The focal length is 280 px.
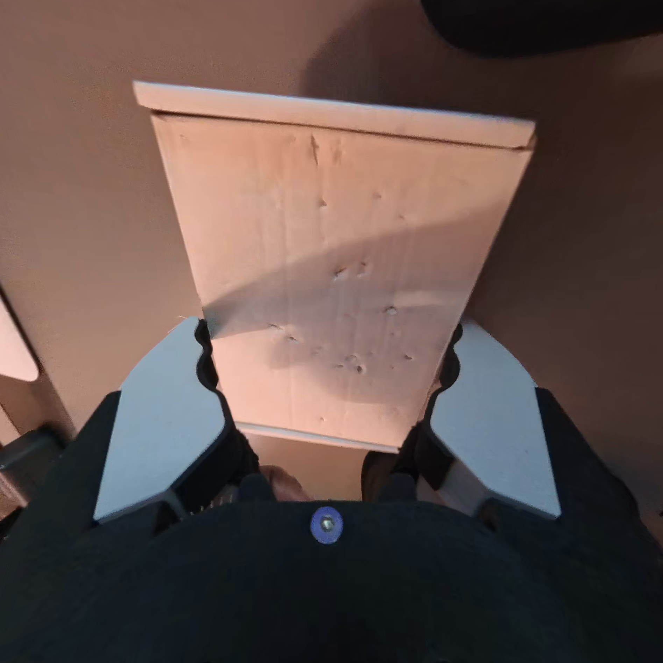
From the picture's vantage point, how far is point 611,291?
0.145 m

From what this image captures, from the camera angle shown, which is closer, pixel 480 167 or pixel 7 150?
pixel 480 167

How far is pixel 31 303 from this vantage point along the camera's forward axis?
0.881 feet

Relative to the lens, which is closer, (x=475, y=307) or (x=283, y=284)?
(x=283, y=284)

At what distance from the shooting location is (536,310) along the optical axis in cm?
15.8

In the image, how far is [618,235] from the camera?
134 mm

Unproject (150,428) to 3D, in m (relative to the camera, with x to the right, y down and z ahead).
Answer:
(-0.046, 0.025, 0.071)

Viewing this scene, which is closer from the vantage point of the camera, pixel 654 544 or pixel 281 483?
pixel 281 483

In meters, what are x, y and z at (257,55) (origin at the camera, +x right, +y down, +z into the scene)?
(-0.037, -0.137, 0.140)

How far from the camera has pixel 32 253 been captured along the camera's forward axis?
239 millimetres

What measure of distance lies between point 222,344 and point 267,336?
23 millimetres

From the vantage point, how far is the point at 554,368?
0.169 m

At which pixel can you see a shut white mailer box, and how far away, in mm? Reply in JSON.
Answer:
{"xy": [339, 232], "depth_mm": 91}

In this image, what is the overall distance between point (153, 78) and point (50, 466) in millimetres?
465

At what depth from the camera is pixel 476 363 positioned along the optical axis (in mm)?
92

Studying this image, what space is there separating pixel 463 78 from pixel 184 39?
0.463ft

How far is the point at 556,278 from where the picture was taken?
5.85 inches

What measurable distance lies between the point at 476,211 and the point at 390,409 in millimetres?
92
